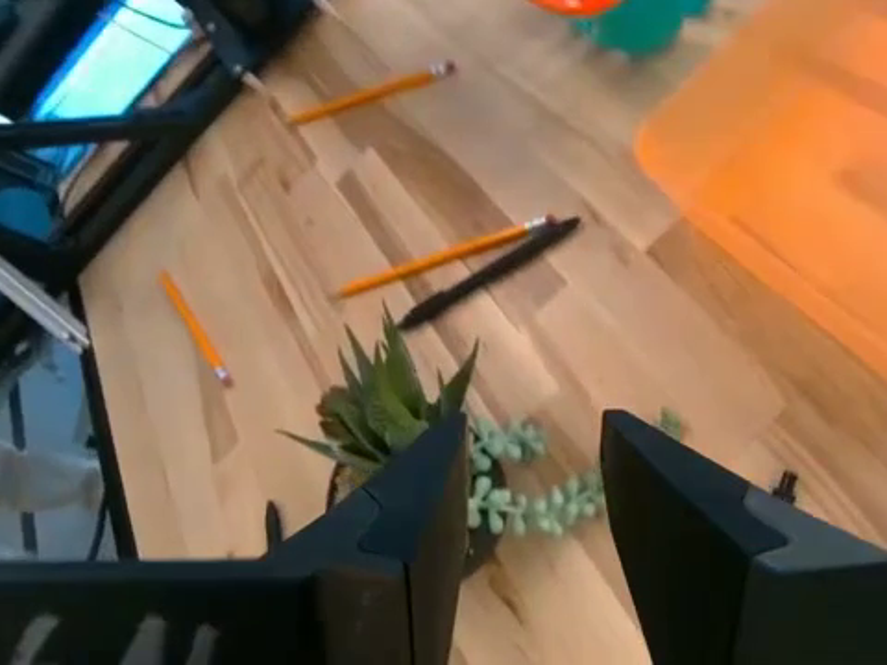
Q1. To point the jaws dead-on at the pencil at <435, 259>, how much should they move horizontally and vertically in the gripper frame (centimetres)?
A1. 4.6 cm left; 4.4 cm down

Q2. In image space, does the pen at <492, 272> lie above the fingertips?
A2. yes

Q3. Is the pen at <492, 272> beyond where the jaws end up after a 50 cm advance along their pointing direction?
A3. no

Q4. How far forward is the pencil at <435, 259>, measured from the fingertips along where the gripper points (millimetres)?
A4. 319 mm

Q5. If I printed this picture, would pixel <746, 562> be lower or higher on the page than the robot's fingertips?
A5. lower

